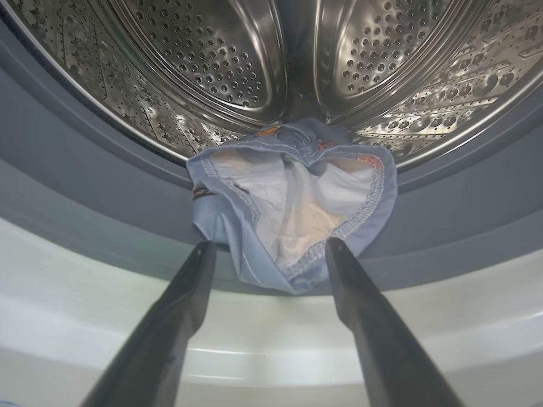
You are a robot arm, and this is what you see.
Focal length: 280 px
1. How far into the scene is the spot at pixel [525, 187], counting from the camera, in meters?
about 0.115 m
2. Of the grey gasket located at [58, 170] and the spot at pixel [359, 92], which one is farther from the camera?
the spot at pixel [359, 92]
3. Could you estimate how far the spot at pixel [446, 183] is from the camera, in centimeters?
about 14.4 cm
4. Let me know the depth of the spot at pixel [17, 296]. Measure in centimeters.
about 13.7 cm
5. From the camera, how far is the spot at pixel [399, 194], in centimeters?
about 15.5 cm
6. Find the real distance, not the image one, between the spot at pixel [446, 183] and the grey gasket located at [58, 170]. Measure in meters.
about 0.179 m
